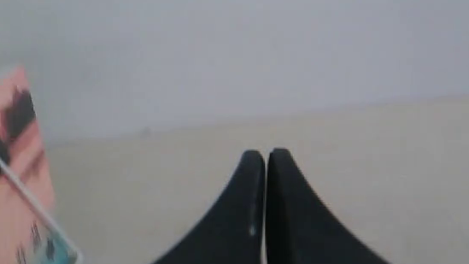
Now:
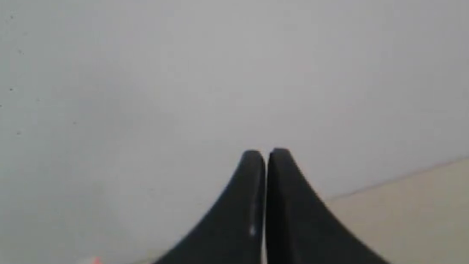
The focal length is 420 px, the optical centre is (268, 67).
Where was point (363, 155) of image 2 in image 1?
[298, 89]
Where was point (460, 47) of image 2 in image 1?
[403, 5]
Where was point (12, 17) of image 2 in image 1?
out of view
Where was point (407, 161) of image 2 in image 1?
[335, 103]
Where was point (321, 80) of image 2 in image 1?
[276, 8]
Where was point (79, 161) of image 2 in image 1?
[22, 35]
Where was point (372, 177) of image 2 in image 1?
[301, 112]
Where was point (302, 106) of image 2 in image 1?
[253, 29]
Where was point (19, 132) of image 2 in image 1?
out of view
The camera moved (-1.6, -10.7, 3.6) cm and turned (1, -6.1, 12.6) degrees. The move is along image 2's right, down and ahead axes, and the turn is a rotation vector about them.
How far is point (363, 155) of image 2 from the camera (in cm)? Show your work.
Match in image 1: (298, 89)
Lens distortion: small
Without the rotation = (298, 89) rotated by (-1, 6.1, -12.6) degrees = (348, 85)
Shift in y = 85 - 155 = -70 px
Pixels from centre = 85 - 67 = 18 px
Depth = (focal length * move down - pixels from centre * move ahead) / shift = (420 * (-10.7) - 18 * 3.6) / (-70) = (-4494 - 64.8) / (-70) = -4558.8 / (-70) = 65.1 cm
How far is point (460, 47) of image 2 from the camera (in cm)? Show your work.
Match in image 1: (403, 5)
Lens distortion: small
Without the rotation = (403, 5) rotated by (-1, 6.1, -12.6) degrees = (436, -24)
Shift in y = -24 - 47 = -71 px
Pixels from centre = -24 - 67 = -91 px
Depth = (focal length * move down - pixels from centre * move ahead) / shift = (420 * (-10.7) - (-91) * 3.6) / (-71) = (-4494 - (-327.6)) / (-71) = -4166.4 / (-71) = 58.7 cm
